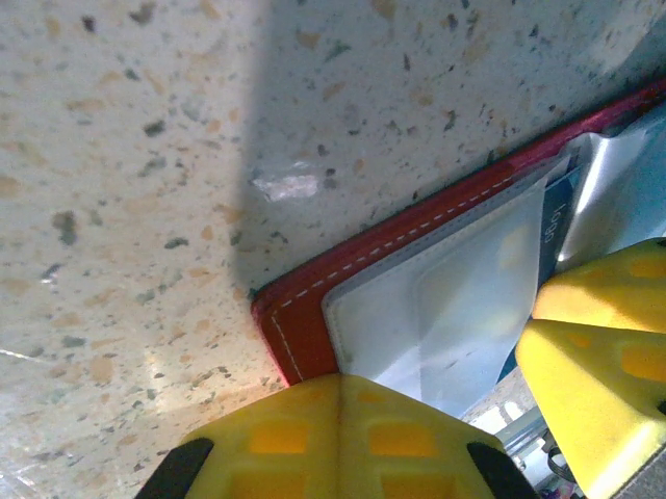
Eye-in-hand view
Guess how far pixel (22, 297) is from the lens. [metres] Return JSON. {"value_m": 0.047}
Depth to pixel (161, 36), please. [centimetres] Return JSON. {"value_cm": 4.0}
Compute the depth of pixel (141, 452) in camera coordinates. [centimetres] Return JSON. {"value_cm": 7.5}
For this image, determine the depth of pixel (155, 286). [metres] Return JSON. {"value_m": 0.056}
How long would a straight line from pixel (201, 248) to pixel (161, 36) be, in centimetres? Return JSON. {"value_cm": 2.7}
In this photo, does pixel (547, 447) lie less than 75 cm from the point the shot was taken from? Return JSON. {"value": true}
